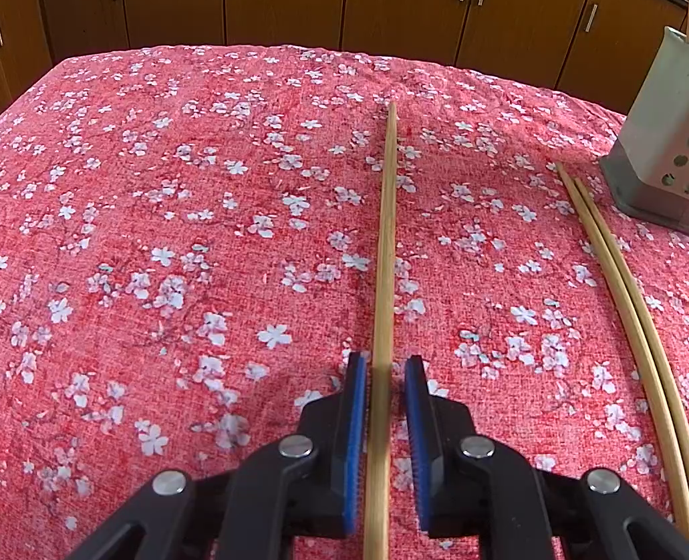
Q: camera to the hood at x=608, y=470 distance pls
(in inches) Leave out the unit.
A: not in this picture
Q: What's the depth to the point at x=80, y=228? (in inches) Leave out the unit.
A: 6.2
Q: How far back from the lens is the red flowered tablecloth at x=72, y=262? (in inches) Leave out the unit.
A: 5.8
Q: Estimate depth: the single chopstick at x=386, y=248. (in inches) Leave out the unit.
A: 6.2
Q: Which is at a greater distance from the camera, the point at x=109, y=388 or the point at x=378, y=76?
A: point at x=378, y=76
